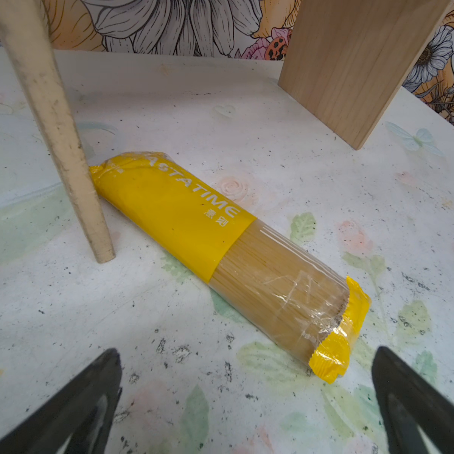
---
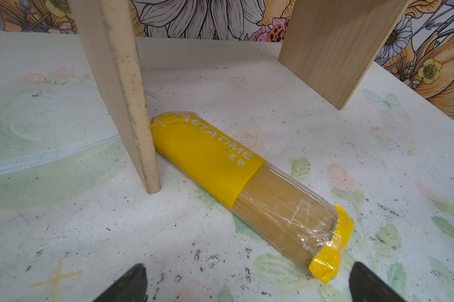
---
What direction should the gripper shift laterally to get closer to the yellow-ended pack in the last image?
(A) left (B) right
(B)
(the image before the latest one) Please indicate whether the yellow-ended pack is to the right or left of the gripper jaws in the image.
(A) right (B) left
(A)
